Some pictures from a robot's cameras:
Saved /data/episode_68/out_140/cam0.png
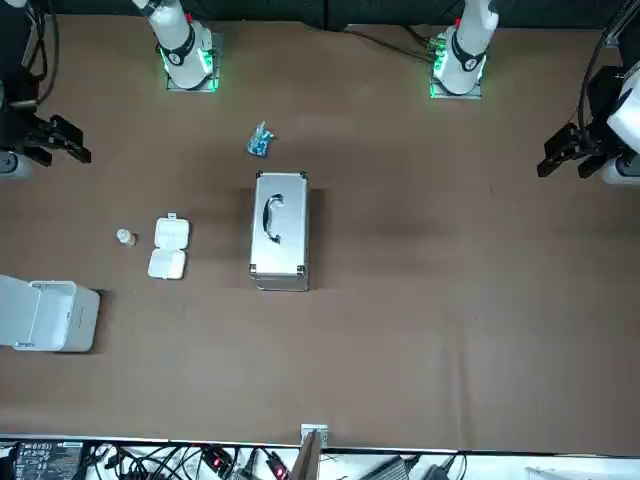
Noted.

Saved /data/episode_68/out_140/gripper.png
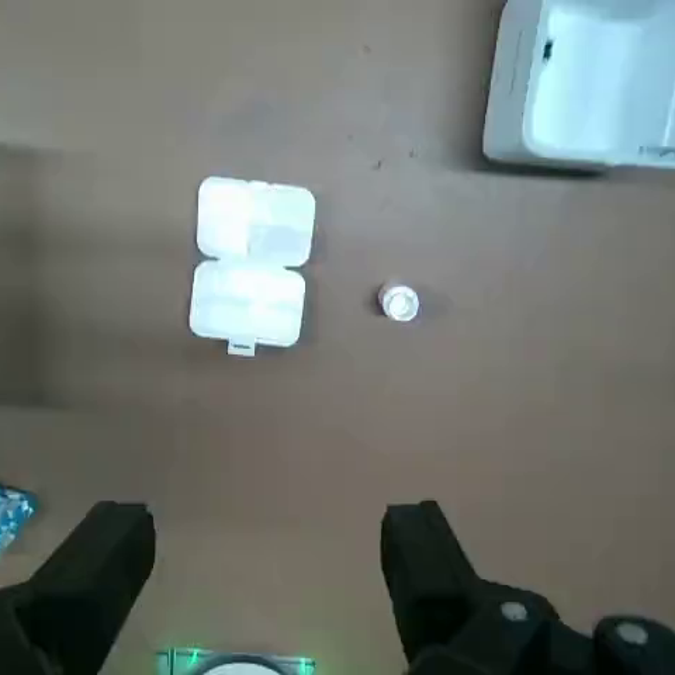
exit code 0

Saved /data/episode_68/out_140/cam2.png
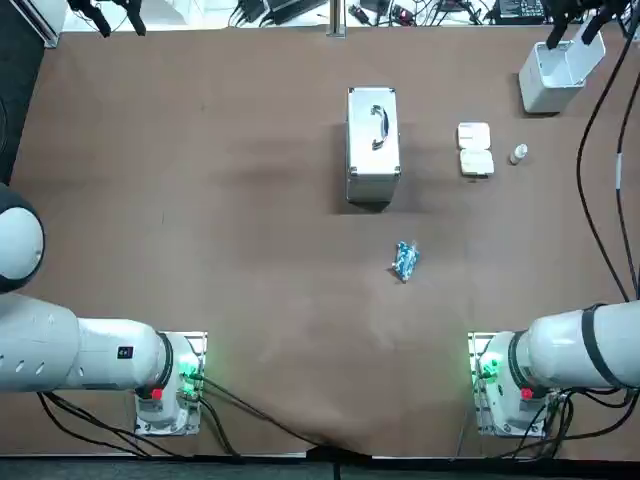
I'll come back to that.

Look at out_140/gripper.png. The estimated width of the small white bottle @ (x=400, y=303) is 4 centimetres.
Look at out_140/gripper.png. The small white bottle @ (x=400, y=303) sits 51 centimetres from the camera.
